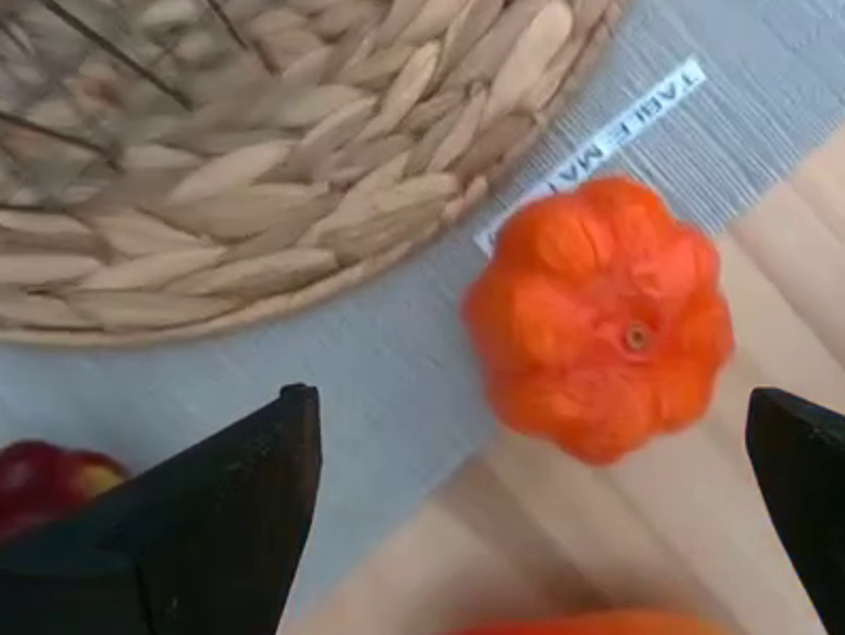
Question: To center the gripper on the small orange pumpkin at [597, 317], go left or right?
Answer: From what I can see, right.

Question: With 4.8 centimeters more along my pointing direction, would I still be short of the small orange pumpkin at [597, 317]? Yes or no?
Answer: yes

